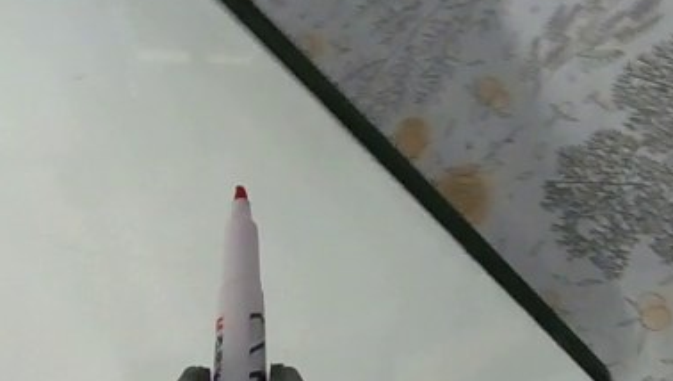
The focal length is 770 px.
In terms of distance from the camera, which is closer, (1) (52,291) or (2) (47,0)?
(2) (47,0)

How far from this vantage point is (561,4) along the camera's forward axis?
344mm

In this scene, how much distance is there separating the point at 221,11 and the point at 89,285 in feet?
0.494

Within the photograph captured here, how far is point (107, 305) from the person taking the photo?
318 millimetres

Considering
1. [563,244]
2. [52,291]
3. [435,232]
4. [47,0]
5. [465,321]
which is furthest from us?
[563,244]

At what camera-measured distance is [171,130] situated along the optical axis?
24.5cm

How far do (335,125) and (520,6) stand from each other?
0.521 ft

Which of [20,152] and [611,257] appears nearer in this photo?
[20,152]

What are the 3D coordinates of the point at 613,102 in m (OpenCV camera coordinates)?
(0.110, -0.034, 0.330)

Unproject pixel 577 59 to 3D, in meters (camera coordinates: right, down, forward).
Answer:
(0.098, -0.053, 0.339)

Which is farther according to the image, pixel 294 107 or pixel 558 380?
pixel 558 380

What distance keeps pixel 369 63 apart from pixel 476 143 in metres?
0.073

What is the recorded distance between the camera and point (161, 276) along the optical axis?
0.299m

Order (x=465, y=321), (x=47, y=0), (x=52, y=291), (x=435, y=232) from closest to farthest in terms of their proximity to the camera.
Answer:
(x=47, y=0)
(x=435, y=232)
(x=465, y=321)
(x=52, y=291)

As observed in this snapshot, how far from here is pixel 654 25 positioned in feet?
1.058

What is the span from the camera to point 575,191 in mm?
338

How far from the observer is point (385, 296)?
0.912 feet

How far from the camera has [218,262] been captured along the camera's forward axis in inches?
11.29

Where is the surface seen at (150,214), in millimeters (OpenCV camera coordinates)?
(-68, 9, 274)

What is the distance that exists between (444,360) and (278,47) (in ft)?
0.467

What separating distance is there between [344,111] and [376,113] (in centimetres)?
17.1

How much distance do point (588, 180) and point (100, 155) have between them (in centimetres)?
19.9

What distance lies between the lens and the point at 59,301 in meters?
0.323
